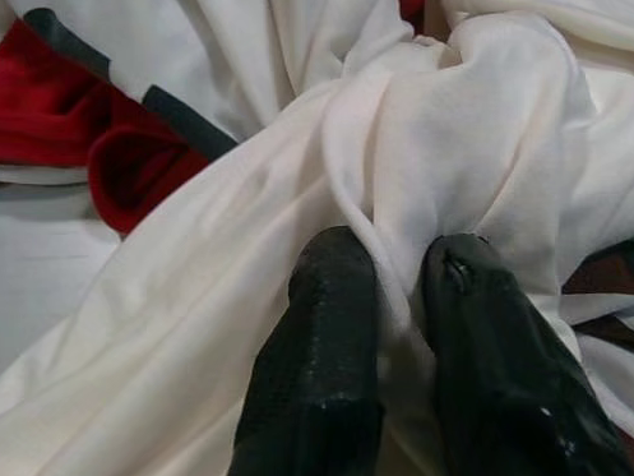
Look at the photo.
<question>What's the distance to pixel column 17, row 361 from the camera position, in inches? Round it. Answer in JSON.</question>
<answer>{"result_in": 6}</answer>
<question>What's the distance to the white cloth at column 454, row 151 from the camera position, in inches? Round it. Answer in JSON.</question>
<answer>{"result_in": 4}</answer>
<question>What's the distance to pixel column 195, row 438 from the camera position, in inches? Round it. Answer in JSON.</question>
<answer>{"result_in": 4}</answer>
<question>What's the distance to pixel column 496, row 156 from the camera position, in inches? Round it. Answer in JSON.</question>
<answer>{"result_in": 4}</answer>
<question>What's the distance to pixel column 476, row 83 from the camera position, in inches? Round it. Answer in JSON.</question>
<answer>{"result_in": 4}</answer>
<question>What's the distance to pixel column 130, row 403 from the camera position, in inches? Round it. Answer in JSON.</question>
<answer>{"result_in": 4}</answer>
